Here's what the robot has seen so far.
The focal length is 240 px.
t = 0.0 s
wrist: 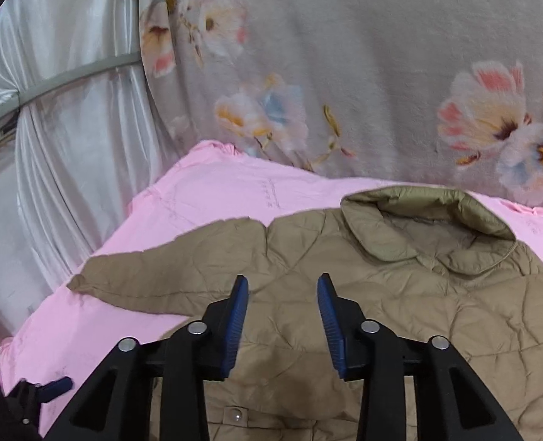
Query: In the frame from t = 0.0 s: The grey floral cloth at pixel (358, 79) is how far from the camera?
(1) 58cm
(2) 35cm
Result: (2)
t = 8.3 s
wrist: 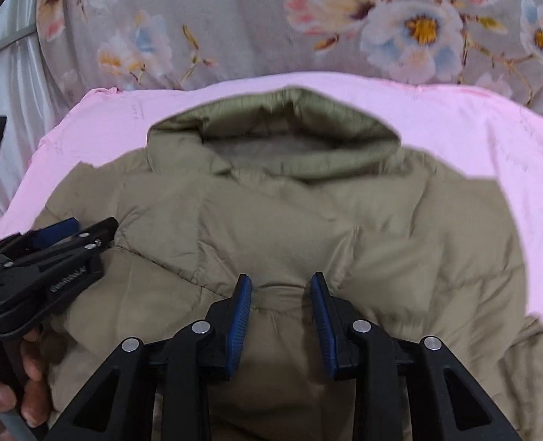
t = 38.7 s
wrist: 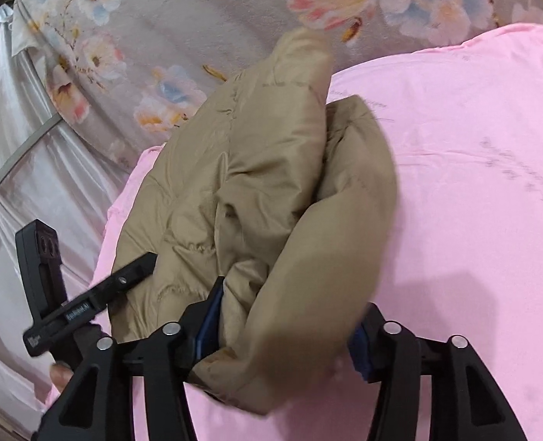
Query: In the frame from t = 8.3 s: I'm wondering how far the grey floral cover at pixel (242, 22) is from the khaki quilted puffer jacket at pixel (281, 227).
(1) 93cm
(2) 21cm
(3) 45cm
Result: (3)
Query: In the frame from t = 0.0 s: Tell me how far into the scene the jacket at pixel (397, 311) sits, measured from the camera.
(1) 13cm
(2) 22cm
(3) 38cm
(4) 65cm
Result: (2)
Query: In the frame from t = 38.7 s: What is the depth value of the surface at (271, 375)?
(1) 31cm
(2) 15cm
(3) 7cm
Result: (3)
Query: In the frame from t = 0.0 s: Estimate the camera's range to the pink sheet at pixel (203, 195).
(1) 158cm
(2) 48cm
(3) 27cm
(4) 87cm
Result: (2)
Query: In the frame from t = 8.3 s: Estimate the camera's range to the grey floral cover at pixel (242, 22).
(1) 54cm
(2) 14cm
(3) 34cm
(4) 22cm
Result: (3)
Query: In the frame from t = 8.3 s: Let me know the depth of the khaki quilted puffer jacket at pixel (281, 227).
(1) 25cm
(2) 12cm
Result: (2)
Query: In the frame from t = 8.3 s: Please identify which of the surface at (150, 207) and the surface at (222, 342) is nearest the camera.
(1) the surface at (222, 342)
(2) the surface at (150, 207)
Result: (1)
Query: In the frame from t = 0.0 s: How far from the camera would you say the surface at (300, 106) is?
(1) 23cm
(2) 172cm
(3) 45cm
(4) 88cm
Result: (3)
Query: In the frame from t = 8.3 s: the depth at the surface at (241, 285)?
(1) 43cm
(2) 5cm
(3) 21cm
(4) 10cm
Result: (4)
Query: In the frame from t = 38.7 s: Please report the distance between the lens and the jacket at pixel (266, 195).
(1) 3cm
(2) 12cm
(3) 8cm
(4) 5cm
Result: (2)
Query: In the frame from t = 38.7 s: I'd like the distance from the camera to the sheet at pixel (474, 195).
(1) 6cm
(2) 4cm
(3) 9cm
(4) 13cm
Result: (4)
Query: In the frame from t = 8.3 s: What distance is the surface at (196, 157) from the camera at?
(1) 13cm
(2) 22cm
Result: (2)
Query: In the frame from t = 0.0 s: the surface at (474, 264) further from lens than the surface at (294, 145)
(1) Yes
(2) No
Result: (2)
